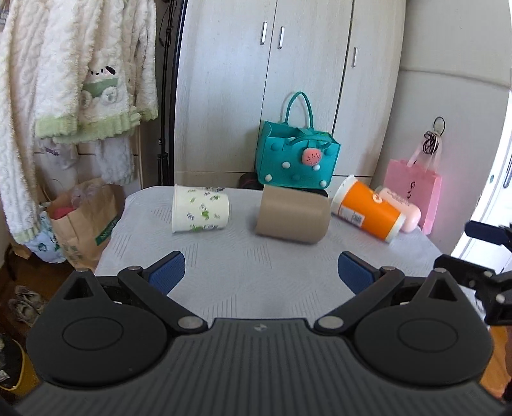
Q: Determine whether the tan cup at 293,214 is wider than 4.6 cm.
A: Yes.
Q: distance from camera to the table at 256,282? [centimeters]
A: 28.0 cm.
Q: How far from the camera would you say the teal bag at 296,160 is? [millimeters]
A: 838 mm.
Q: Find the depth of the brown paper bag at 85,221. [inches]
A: 28.5 in.
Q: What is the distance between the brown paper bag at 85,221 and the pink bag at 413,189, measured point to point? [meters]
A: 1.340 m.
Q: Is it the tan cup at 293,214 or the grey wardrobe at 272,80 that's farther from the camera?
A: The grey wardrobe.
